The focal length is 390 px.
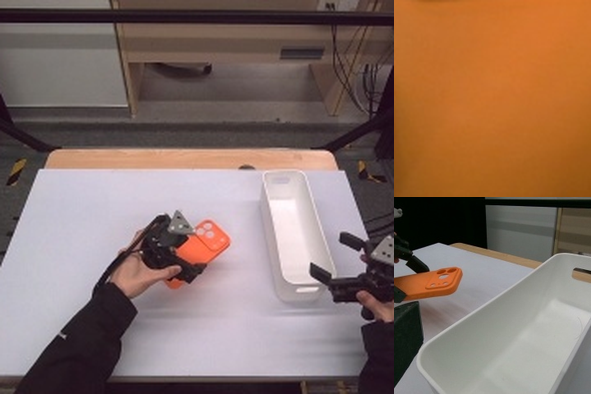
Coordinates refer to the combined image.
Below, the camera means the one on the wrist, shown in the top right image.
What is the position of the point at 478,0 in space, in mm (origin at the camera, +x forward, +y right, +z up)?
(89, -3, 23)

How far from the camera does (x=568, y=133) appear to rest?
0.276 ft

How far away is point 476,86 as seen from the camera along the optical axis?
8.6cm

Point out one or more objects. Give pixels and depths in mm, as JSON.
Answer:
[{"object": "case", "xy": [529, 54], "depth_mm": 87}]

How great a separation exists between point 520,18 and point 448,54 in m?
0.019

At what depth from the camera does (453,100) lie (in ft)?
0.280

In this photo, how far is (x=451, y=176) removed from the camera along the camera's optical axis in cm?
8.3

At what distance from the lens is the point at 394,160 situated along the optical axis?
0.084 meters

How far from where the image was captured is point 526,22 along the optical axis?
8.8 centimetres

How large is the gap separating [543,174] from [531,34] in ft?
0.102

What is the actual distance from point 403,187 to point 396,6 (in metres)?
0.041

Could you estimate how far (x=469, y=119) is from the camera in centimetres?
8.5

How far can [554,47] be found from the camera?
0.087 m

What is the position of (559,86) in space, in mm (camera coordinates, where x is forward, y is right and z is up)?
(86, 15, 3)

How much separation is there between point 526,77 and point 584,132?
1.7 cm
